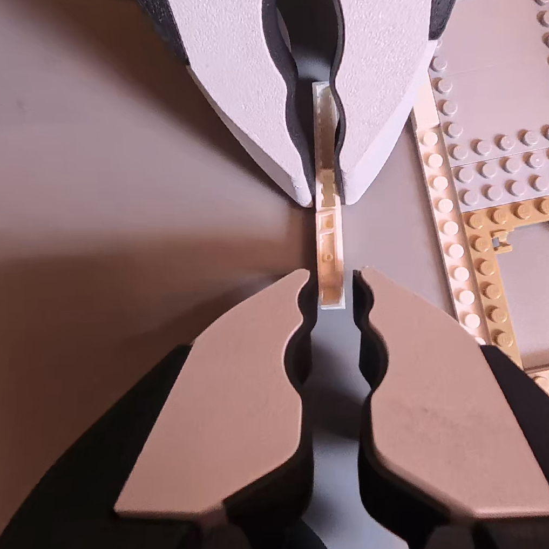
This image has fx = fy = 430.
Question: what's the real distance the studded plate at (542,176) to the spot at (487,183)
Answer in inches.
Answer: approximately 0.7 inches

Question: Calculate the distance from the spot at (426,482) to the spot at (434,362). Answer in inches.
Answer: approximately 1.1 inches

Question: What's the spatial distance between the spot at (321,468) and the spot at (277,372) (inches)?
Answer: approximately 2.9 inches

